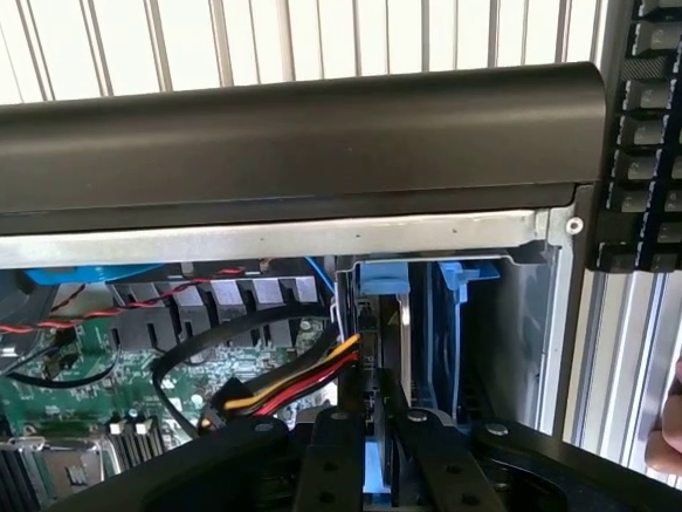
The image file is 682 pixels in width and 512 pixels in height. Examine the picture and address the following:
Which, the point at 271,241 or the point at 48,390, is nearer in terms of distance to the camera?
the point at 271,241

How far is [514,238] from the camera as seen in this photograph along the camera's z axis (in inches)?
5.28

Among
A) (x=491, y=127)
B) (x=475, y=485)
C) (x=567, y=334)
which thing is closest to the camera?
(x=475, y=485)

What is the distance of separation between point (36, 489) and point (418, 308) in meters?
0.389

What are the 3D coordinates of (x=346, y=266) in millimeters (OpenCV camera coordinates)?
(2, 4, 157)

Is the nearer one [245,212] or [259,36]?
[245,212]

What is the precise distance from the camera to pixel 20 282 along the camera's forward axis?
17.2cm

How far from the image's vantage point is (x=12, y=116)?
0.134 m

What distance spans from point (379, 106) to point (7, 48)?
28.8 centimetres

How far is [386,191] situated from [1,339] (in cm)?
15.2

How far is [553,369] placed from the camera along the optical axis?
0.151 metres

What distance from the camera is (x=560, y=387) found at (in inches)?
6.05

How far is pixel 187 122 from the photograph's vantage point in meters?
0.128

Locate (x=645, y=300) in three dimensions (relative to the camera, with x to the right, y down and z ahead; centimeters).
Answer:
(21.5, 3.1, 32.6)

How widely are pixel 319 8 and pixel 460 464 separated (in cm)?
26.6

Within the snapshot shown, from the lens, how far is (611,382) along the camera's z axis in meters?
0.351

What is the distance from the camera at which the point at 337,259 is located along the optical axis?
16.0 centimetres

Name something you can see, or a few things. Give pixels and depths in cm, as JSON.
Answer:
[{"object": "disk", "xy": [383, 356], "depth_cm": 17.3}]
